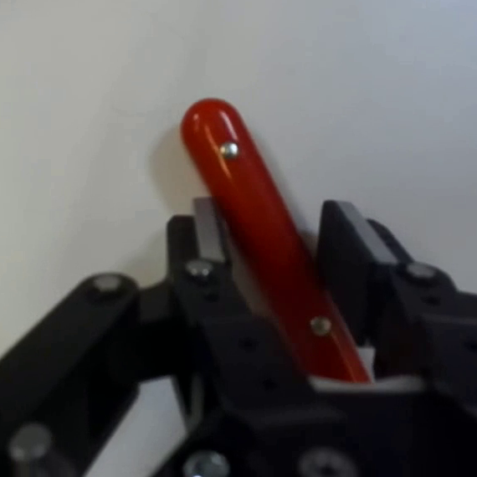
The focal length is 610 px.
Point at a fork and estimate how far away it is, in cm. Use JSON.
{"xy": [272, 244], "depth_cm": 16.6}
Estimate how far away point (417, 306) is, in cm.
11.6
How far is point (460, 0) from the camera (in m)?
0.183
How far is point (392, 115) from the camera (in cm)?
17.8
